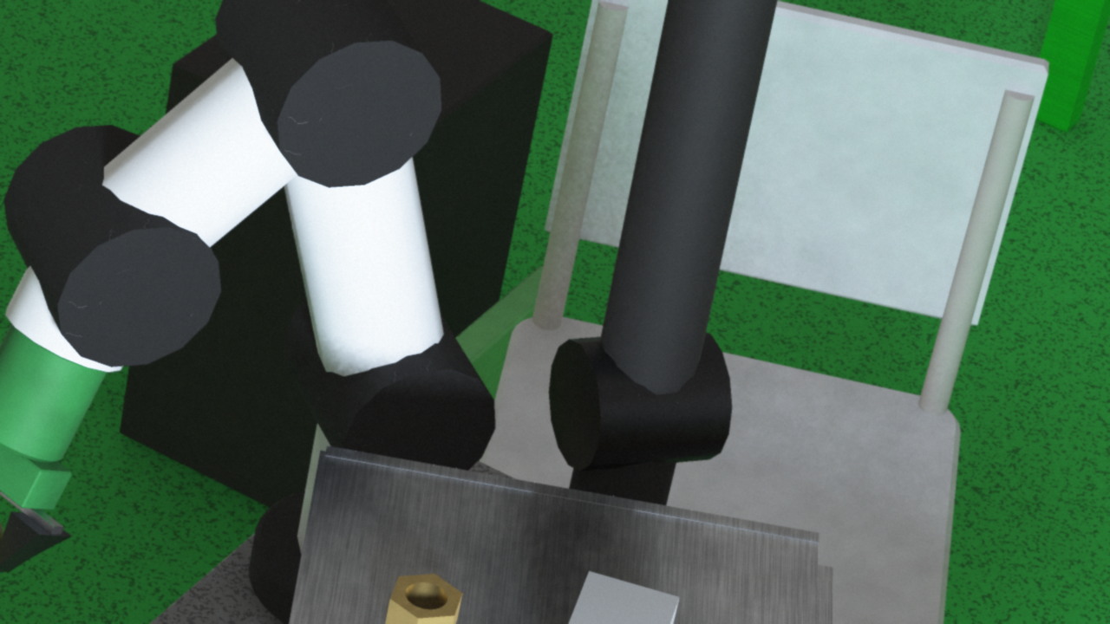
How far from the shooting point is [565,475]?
12.733ft

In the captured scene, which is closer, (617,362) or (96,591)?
(617,362)

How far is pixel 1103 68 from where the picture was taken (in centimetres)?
561.5

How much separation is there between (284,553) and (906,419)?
1.266m

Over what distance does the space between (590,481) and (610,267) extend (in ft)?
7.157

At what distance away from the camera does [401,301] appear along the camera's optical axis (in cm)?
274.7

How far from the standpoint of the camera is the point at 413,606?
2.438 meters

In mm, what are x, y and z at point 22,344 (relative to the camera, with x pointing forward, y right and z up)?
(2718, -342, -21)

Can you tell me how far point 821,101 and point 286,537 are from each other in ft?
3.733

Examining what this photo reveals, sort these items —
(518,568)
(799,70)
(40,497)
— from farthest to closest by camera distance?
(799,70)
(40,497)
(518,568)

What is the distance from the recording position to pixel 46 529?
2.733 meters

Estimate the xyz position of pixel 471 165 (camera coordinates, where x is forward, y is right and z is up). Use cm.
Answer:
(444.2, -8.8, 15.4)

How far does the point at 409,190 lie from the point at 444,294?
1.821 metres

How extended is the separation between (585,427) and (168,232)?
32.1 centimetres

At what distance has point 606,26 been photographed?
3.877 m

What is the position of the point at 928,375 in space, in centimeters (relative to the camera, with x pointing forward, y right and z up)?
(404.9, 35.7, -6.1)

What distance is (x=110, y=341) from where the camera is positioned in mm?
2700

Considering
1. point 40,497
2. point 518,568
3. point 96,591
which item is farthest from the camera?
point 96,591

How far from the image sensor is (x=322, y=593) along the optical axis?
2467 millimetres

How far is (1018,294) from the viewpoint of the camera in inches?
201.75

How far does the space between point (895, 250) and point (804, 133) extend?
151 mm
